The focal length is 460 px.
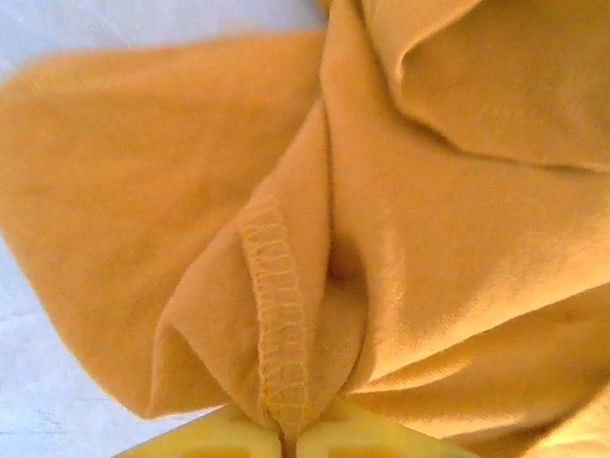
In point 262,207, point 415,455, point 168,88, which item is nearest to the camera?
point 415,455

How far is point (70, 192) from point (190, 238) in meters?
0.04

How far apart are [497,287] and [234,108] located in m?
0.09

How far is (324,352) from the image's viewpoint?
9.0 centimetres

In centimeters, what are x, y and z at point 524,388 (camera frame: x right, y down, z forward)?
(6.6, 4.8, 13.8)

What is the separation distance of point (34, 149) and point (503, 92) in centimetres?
14.5

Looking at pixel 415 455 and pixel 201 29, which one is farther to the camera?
pixel 201 29

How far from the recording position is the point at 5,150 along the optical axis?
0.14 metres

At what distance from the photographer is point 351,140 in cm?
12.1

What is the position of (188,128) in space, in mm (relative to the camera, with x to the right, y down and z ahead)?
(-37, -32, 147)

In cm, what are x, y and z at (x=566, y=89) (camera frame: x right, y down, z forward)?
(7.6, -4.0, 13.8)

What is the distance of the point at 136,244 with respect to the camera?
0.14 meters

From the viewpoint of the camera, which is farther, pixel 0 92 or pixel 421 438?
pixel 0 92

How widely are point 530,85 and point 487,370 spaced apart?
0.276ft

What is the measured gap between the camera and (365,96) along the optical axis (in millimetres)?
128

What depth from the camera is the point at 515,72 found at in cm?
13.7

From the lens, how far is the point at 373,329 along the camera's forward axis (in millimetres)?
104

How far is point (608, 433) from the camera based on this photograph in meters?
0.14

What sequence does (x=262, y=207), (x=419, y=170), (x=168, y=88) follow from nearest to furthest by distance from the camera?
(x=262, y=207), (x=419, y=170), (x=168, y=88)

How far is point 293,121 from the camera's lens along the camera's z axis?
0.15m

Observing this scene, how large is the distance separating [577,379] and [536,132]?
77 millimetres

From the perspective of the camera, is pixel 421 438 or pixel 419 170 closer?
pixel 421 438

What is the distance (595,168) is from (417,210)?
5.8 cm
